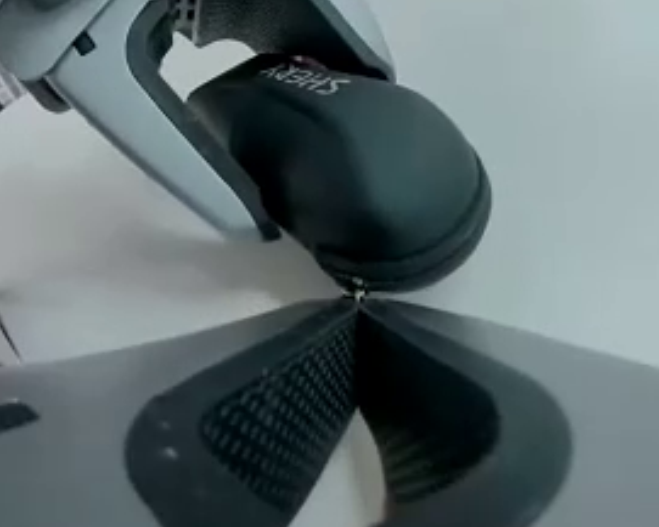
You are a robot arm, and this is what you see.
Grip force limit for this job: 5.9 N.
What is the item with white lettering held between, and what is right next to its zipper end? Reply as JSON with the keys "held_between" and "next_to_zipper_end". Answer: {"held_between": "the jaws of the other gripper", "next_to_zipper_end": "the tips of the near gripper"}
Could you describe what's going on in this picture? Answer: Two grey robot grippers with dark, textured pads are working on a dark zippered case. One gripper holds the case from above while the tips of the nearer one meet at its zipper end. The background is pale and mostly plain.
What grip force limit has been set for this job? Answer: 5.9 N
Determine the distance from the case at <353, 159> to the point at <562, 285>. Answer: My estimate is 9.1 cm.
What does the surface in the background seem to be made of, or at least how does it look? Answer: Smooth, pale, plain material
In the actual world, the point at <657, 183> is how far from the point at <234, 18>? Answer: roughly 21.6 cm
